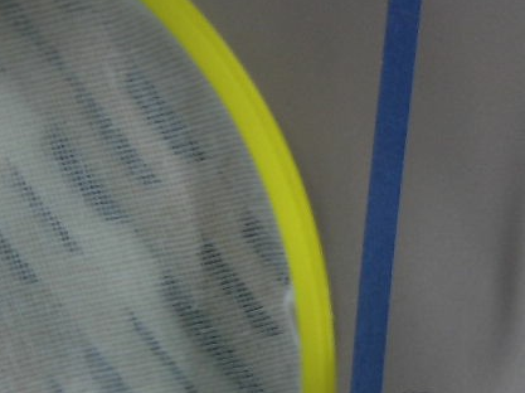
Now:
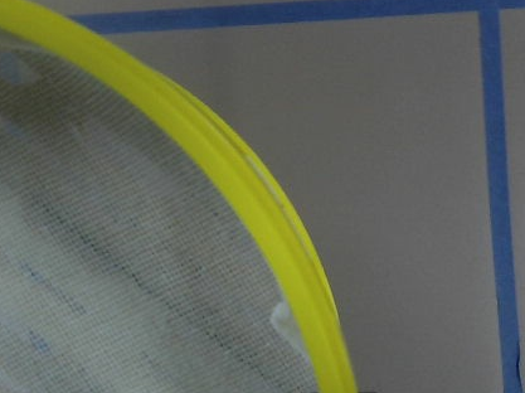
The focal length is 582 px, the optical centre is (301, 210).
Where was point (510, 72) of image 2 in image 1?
[427, 59]
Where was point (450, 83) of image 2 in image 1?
[329, 61]
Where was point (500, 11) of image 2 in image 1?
out of view
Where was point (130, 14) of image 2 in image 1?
out of view
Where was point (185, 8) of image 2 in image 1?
out of view
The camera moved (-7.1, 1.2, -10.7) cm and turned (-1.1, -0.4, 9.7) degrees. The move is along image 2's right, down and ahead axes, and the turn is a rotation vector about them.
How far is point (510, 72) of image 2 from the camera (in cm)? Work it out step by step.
In image 1: (427, 59)
Lens distortion: small
Without the rotation = (427, 59) rotated by (1.1, 0.4, -9.7) degrees = (404, 27)
Disparity in x = 404 - 510 = -106 px
Pixels from centre = 404 - 301 = 103 px
Depth = (focal length * move right - pixels from centre * move ahead) / disparity = (582 * (-7.1) - 103 * (-10.7)) / (-106) = (-4132.2 - (-1102.1)) / (-106) = -3030.1 / (-106) = 28.6 cm
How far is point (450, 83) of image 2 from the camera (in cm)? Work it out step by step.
In image 1: (329, 61)
Lens distortion: small
Without the rotation = (329, 61) rotated by (1.1, 0.4, -9.7) degrees = (307, 46)
Disparity in x = 307 - 450 = -143 px
Pixels from centre = 307 - 301 = 6 px
Depth = (focal length * move right - pixels from centre * move ahead) / disparity = (582 * (-7.1) - 6 * (-10.7)) / (-143) = (-4132.2 - (-64.2)) / (-143) = -4068 / (-143) = 28.4 cm
